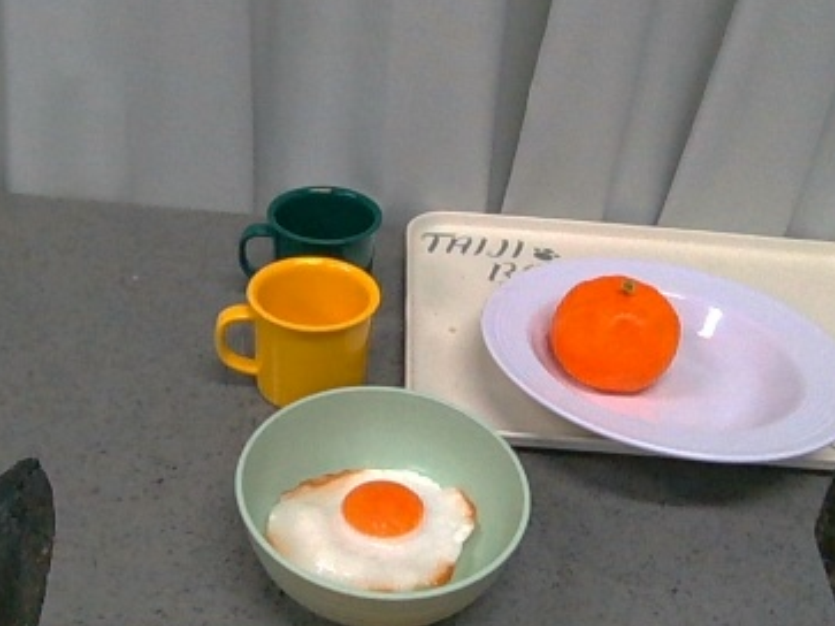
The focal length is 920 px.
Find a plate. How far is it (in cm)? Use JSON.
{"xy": [762, 387], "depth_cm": 58.7}
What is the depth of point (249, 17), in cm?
66.9
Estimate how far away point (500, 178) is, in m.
0.739
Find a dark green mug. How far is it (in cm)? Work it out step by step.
Pixel: (332, 222)
Opposite edges: (243, 233), (380, 225)
Span in pixels = √((380 − 243)² + (233 − 225)²) = 137 px
Real span ≈ 9.2 cm
Distance from the camera = focal length × real span ÷ span in pixels = 920 × 9.2 ÷ 137 = 61.8 cm
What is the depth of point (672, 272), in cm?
66.9
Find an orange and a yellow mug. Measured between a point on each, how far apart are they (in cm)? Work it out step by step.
Orange: pixel (613, 330), depth ≈ 53.9 cm
Yellow mug: pixel (311, 307), depth ≈ 56.1 cm
Offset across the image ≈ 17.8 cm
Depth offset = 56.1 − 53.9 = 2.2 cm
Straight-line distance = √(offset across the image² + depth offset²) = √(17.8² + 2.2²) = 17.9 cm
